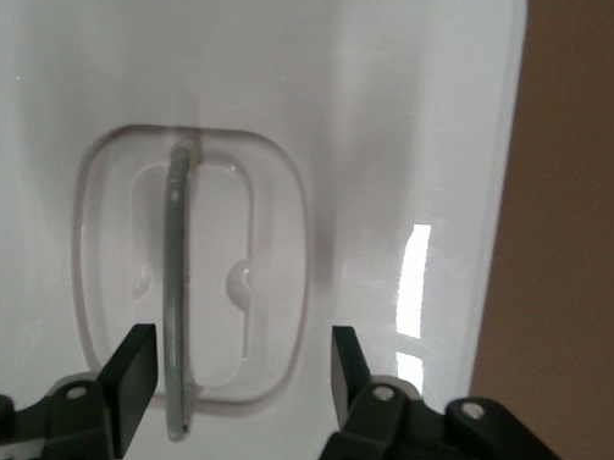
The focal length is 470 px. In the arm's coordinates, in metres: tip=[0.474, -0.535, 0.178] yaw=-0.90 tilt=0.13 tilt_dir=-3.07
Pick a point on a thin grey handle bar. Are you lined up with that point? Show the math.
Thin grey handle bar: pixel (175, 291)
Going straight down, the gripper lands at: (252, 321)
Error right in the image ≈ -0.031 m
Error up in the image ≈ 0.014 m
Image right, in the arm's axes = (cos(yaw), sin(yaw)) = (cos(-0.90), sin(-0.90)) = (0.622, -0.783)
Image up, in the arm's axes = (-sin(yaw), cos(yaw)) = (0.783, 0.622)
Move = error right × image right + error up × image up = -0.031 × (0.622, -0.783) + 0.014 × (0.783, 0.622) = (-0.008, 0.033) m
Goal = tip + move = (0.474, -0.535) + (-0.008, 0.033) = (0.466, -0.502) m
Distance to move = √((-0.008)² + 0.033²) = 0.034 m
Lined up (within 0.02 m)? 0.034 ≥ 0.02, so no
